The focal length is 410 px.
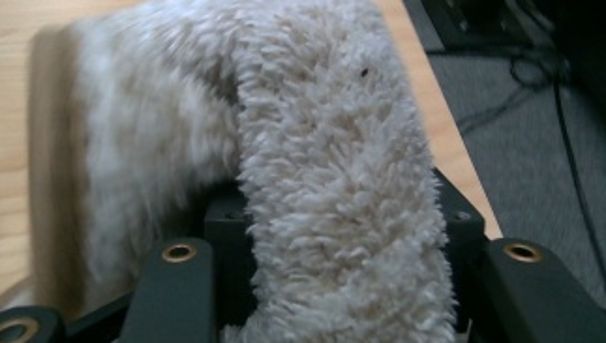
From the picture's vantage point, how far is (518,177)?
3.662 feet

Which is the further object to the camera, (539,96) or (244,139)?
(539,96)

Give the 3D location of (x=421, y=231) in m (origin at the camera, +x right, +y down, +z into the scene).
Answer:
(0.021, 0.010, 0.072)

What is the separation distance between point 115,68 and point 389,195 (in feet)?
0.207

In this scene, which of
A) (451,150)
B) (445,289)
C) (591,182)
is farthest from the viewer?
(591,182)

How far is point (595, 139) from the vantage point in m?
1.208

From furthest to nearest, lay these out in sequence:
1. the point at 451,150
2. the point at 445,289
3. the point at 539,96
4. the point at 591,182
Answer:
the point at 539,96
the point at 591,182
the point at 451,150
the point at 445,289

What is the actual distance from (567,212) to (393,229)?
119.5 cm

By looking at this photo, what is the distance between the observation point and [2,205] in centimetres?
17.0

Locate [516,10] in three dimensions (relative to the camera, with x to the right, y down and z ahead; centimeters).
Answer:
(77.1, -58.3, 147.2)

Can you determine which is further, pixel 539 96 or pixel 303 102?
pixel 539 96

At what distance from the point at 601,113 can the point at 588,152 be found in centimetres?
18.5

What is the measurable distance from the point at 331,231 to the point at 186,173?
0.033m

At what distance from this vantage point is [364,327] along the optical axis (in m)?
0.066

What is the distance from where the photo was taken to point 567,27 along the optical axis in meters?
1.265

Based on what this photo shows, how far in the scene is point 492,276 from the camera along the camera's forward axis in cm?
6.9

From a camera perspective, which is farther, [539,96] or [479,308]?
[539,96]

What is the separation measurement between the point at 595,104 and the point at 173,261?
1556 millimetres

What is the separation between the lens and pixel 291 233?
0.071 meters

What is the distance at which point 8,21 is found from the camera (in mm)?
247

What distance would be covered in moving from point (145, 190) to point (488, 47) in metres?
1.522

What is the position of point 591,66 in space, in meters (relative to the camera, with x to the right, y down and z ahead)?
(0.844, -0.308, 1.198)

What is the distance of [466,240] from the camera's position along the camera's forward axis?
76mm
